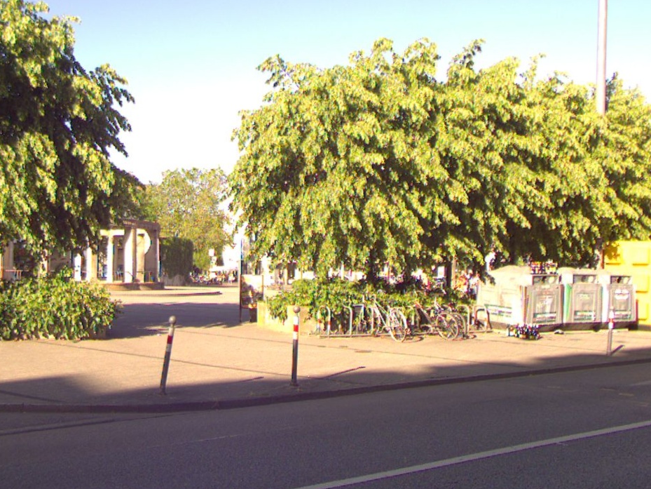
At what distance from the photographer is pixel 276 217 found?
1642 centimetres

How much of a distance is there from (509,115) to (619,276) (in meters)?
5.51

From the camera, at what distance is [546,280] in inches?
729

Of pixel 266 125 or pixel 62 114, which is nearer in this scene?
pixel 62 114

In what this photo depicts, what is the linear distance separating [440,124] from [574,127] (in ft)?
12.1

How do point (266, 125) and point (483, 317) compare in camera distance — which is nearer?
point (266, 125)

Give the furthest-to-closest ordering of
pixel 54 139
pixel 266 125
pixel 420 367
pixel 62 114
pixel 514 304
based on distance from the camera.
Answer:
pixel 514 304 → pixel 266 125 → pixel 62 114 → pixel 54 139 → pixel 420 367

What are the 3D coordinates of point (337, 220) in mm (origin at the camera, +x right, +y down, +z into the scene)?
(223, -503, 15759)

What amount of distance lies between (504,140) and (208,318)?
8726 mm

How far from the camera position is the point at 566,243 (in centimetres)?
2161

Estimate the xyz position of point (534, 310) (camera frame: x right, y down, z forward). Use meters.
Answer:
(5.03, 1.58, 18.25)

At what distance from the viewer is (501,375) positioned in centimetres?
1150

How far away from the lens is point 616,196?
71.7 ft

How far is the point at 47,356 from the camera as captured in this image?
1061 cm

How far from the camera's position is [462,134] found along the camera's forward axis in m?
17.4

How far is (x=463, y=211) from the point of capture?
724 inches

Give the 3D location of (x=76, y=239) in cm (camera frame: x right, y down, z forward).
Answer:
(-524, -10, 1396)

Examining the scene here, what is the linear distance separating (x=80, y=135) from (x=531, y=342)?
1040cm

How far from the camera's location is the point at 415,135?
1711cm

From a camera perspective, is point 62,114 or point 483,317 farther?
point 483,317

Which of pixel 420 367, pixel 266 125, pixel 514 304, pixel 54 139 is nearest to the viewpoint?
pixel 420 367

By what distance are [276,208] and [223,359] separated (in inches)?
231

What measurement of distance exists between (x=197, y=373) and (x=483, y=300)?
423 inches
